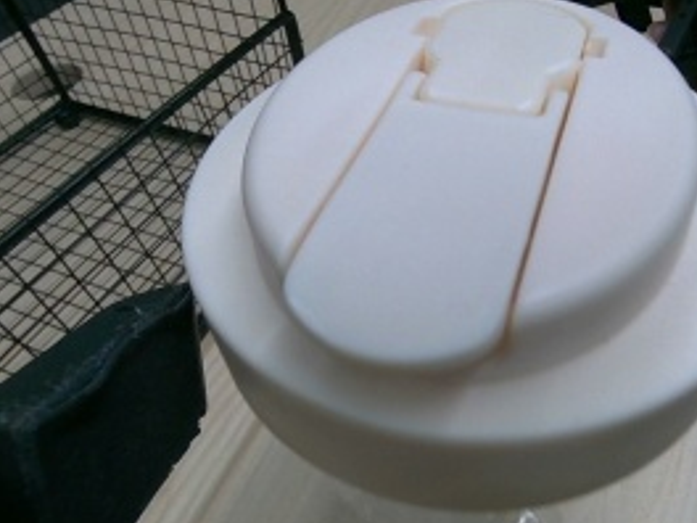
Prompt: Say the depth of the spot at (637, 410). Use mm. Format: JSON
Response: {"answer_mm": 58}

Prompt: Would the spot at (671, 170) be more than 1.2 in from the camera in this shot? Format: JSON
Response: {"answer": true}

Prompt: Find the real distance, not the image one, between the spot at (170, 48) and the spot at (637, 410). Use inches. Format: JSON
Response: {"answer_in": 19.1}

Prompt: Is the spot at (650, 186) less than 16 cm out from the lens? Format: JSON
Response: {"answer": true}

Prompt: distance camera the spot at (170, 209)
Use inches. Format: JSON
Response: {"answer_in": 13.5}

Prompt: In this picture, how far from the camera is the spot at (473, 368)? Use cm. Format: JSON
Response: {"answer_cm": 6.0}

